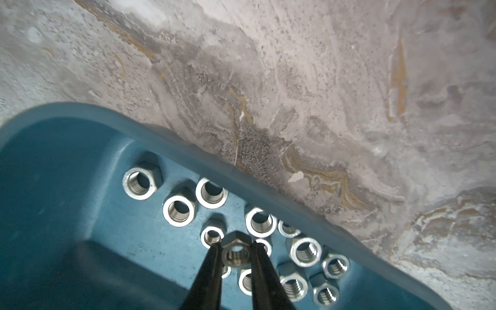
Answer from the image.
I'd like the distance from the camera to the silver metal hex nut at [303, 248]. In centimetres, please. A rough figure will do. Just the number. 14
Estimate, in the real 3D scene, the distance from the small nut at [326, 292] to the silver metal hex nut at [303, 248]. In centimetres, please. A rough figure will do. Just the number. 4
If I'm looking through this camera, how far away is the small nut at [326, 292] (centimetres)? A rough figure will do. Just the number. 15
